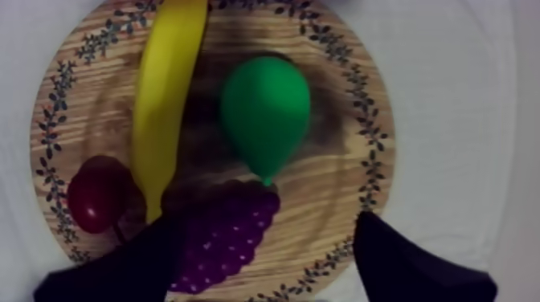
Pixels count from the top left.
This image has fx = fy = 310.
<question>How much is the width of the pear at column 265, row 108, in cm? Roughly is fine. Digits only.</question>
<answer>6</answer>
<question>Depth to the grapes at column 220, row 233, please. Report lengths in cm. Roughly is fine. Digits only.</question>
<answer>21</answer>
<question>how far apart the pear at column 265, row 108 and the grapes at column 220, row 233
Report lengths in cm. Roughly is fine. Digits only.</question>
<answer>9</answer>
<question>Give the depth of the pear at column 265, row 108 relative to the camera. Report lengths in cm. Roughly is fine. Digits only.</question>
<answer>19</answer>
